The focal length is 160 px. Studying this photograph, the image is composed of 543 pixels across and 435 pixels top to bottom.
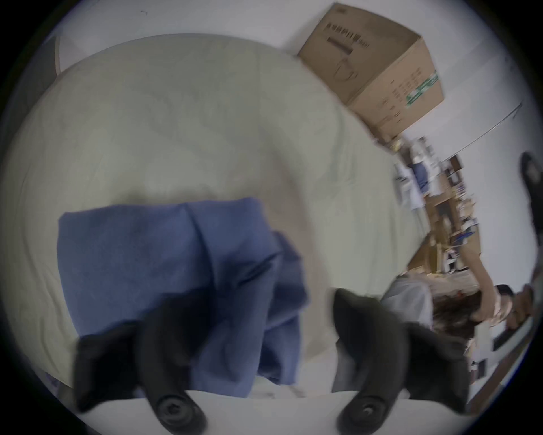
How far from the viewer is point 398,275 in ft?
0.970

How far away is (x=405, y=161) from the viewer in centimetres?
65.7

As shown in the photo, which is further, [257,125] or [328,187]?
[328,187]

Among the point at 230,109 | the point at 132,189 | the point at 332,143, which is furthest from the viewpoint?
the point at 332,143

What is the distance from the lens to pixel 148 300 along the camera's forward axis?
0.295 feet

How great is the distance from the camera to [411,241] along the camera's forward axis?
39.3cm

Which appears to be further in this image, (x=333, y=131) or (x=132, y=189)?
(x=333, y=131)

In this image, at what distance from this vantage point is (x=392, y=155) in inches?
23.27

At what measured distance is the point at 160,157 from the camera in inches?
6.08

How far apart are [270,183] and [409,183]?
22.90 inches

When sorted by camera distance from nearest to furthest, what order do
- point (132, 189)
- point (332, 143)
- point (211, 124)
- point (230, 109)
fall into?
point (132, 189) < point (211, 124) < point (230, 109) < point (332, 143)

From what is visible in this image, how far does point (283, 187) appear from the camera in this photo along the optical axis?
21.6 centimetres

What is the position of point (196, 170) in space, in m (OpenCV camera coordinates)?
(-0.088, -0.055, 0.170)

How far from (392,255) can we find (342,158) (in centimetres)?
25.4

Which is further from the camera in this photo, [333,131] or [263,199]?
[333,131]

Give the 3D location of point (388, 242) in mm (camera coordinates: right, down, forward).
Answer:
(273, 56, 309)

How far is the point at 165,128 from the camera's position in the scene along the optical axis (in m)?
0.166

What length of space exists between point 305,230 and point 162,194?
178mm

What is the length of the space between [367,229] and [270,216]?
20.9cm

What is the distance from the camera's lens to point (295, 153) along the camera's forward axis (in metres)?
0.251

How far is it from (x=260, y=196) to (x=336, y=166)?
0.622 ft

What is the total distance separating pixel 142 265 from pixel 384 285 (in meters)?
0.384

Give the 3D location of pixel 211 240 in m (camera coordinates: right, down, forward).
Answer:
(-0.044, 0.017, 0.112)
